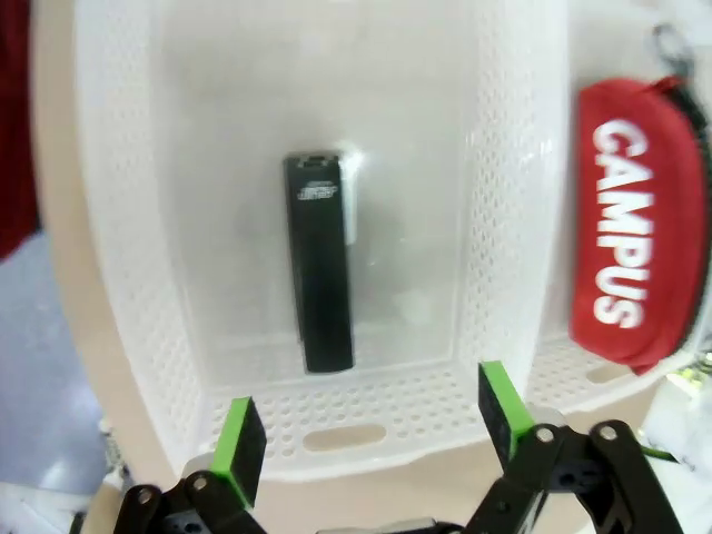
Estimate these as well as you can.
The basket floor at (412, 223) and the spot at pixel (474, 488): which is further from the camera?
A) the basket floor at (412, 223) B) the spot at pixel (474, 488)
B) the spot at pixel (474, 488)
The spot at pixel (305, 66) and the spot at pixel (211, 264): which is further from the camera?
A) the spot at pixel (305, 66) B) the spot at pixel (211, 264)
B) the spot at pixel (211, 264)
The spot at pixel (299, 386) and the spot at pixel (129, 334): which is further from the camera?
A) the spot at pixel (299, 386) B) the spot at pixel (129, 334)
A) the spot at pixel (299, 386)
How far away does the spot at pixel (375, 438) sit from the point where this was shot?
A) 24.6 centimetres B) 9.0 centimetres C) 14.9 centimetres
A) 24.6 centimetres
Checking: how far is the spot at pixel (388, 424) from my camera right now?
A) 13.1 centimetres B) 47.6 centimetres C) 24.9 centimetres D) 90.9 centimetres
C) 24.9 centimetres
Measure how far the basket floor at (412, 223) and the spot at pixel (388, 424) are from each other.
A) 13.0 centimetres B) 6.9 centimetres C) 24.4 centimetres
A) 13.0 centimetres
